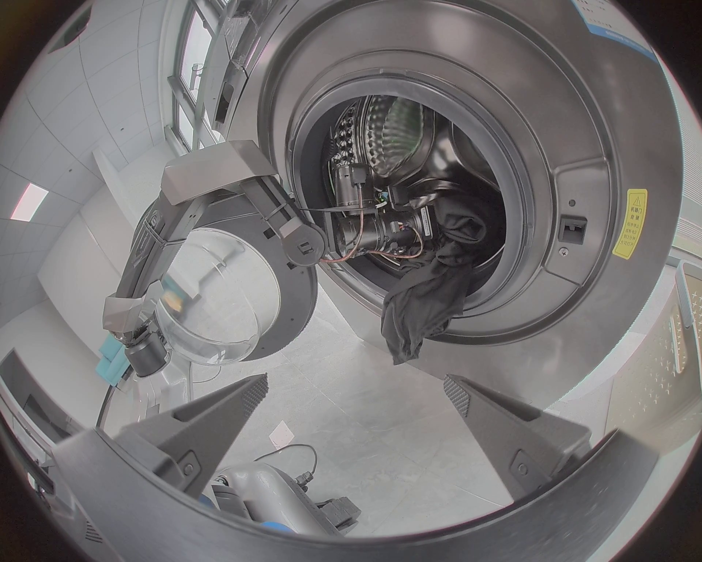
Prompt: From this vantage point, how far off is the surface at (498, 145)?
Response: 0.091 metres

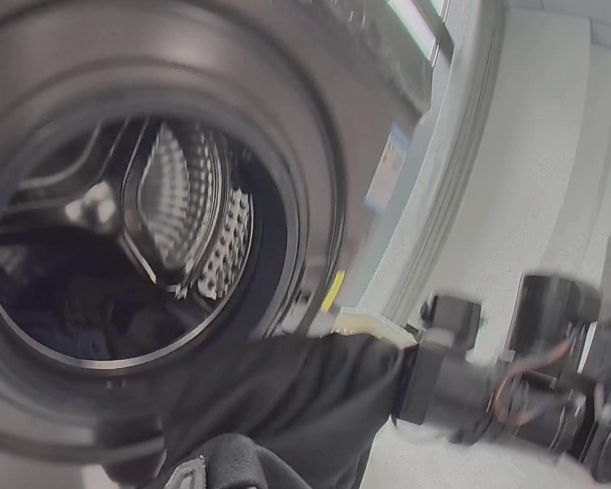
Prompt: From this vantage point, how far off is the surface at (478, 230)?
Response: 2.321 metres

